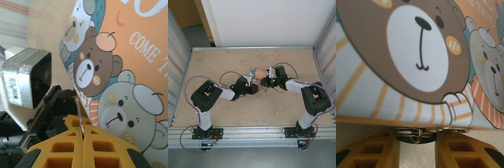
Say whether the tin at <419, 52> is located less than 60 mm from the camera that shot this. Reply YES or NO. YES
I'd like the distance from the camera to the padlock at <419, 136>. 74 mm
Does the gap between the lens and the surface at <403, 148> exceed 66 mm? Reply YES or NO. YES
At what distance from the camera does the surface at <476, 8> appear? 74 mm
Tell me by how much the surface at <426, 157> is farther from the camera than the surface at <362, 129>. 31 mm
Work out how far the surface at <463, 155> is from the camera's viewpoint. 59 mm
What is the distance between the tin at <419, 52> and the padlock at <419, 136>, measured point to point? 51 mm
